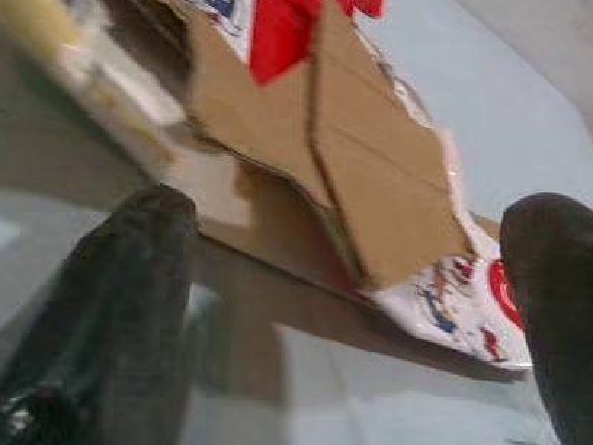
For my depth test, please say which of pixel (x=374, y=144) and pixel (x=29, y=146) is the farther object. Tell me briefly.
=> Pixel (x=374, y=144) is more distant.
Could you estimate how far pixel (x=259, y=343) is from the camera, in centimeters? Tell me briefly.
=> Roughly 11.6 cm from the viewpoint.
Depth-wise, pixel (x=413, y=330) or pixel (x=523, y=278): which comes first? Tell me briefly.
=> Pixel (x=523, y=278), I think.
